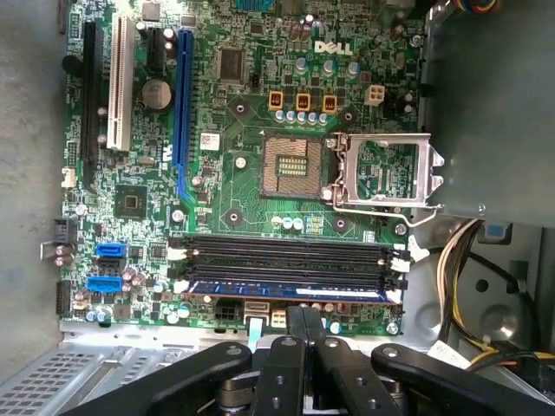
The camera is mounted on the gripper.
Q: Would the ram have a bigger row number than the open processor socket in an image array where row 0 is the top?
A: yes
Q: If the photo is rotated 90 degrees clockwise, which ends up farther left: the open processor socket or the ram?
A: the ram
